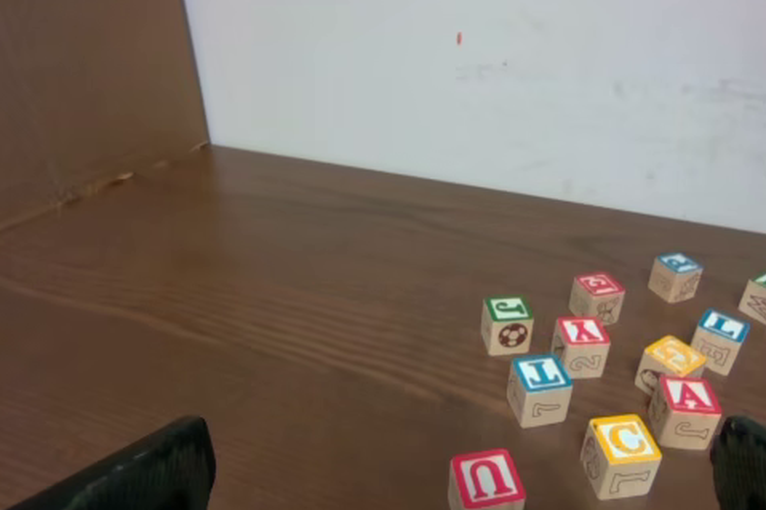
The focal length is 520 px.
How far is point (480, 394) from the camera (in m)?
0.339
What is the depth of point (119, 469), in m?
0.072
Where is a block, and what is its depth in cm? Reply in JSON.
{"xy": [621, 454], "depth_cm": 26.6}
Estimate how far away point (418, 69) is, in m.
0.596
